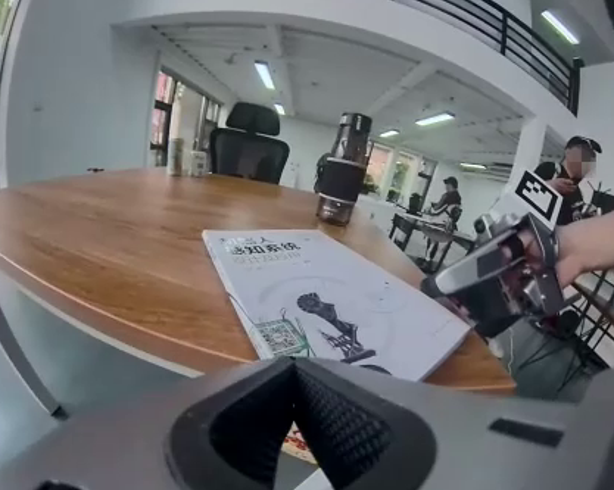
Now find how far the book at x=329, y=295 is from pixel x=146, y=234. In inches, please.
10
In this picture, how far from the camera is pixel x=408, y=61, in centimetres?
234
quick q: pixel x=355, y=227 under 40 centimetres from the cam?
no
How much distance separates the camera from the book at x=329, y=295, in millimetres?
206
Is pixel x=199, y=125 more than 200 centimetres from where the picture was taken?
yes
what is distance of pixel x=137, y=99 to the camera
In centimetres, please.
251
